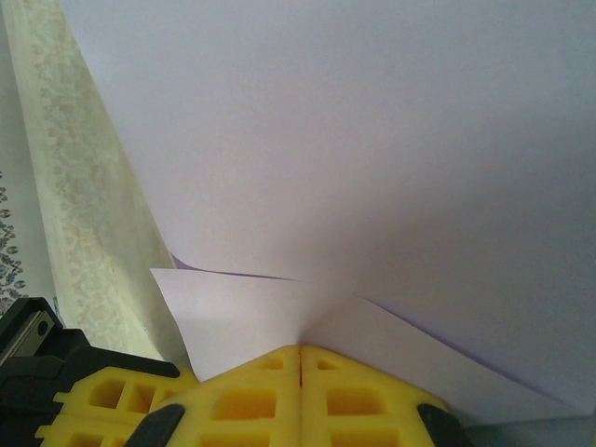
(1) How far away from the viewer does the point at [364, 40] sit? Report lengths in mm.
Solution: 67
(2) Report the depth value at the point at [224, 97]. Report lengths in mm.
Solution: 103
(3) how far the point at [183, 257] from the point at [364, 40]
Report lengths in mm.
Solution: 107
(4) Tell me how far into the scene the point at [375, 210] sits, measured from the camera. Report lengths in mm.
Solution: 69
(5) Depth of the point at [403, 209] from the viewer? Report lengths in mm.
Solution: 64
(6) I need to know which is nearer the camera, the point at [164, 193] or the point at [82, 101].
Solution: point at [164, 193]
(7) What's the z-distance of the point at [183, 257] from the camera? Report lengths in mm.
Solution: 145
